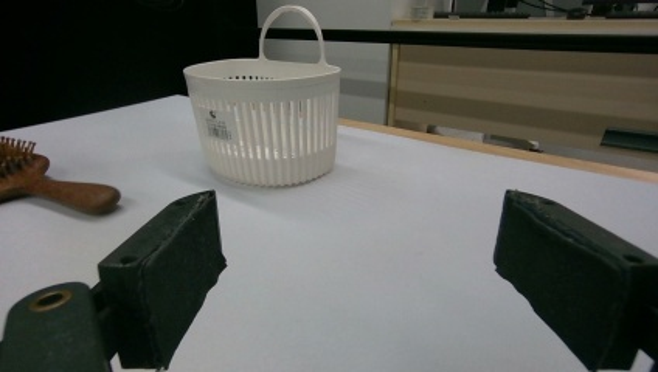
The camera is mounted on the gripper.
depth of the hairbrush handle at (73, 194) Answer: 27.7 centimeters.
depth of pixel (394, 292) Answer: 20.2 centimeters.
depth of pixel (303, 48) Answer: 164.4 centimeters.
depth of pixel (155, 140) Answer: 44.7 centimeters.
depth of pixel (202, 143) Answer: 34.0 centimeters.
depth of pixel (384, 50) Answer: 143.6 centimeters.
